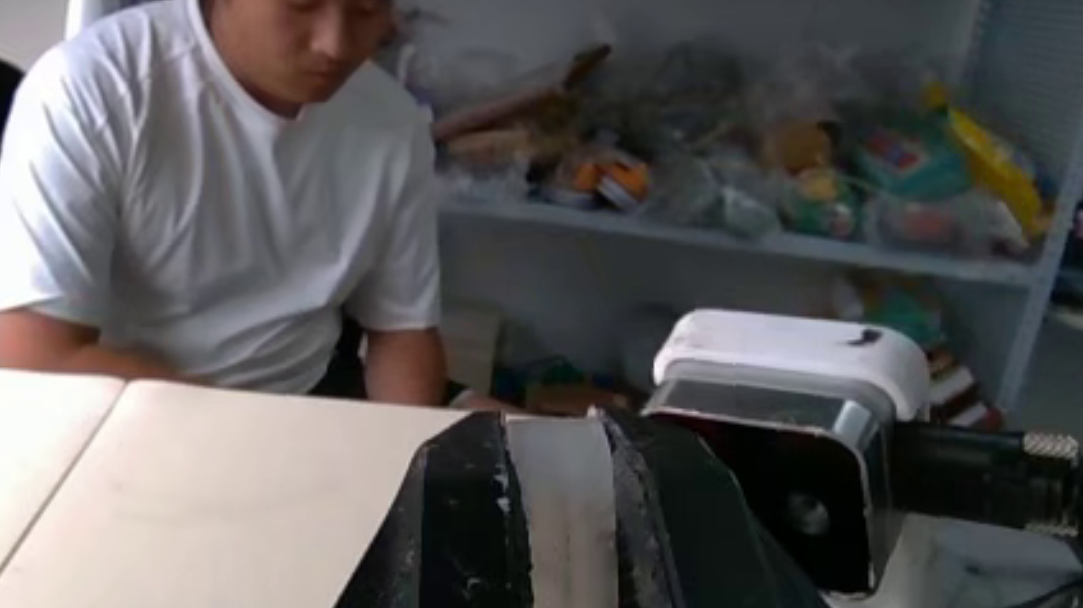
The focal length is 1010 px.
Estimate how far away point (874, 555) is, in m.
0.173
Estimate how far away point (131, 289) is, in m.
0.993
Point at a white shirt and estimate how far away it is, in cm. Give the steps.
Location: (205, 215)
Opposite edges: (6, 125), (437, 262)
Apparent size = sqrt((437 - 6)**2 + (262 - 125)**2) = 452 px
True size ~ 46.4 cm
Distance from the camera = focal length * true size / apparent size = 1010 * 46.4 / 452 = 103.7 cm
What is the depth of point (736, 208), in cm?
148.7
